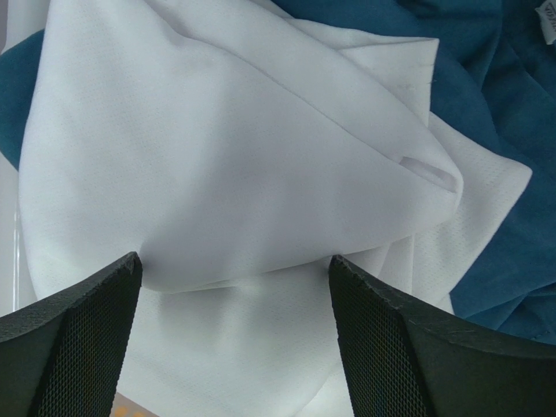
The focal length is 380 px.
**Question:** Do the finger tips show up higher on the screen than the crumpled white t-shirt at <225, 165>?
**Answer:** No.

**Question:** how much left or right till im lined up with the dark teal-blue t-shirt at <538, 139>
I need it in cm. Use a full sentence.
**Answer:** The left/right displacement of the dark teal-blue t-shirt at <538, 139> relative to the tool tip is 12.3 centimetres to the right.

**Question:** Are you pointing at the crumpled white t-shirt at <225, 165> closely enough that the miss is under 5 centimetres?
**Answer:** yes

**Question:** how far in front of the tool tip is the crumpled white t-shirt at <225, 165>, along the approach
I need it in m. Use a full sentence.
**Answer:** Only counting the approach direction, the crumpled white t-shirt at <225, 165> is forward of the fingertip plane by 0.019 metres.

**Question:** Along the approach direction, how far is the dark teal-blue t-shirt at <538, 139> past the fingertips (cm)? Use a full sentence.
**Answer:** In the gripper's forward direction, the gap from the tips to the dark teal-blue t-shirt at <538, 139> measures 3.9 centimetres.

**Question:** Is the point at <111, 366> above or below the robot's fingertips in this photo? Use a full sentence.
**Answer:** The point at <111, 366> appears below the robot's fingertips in the photo.

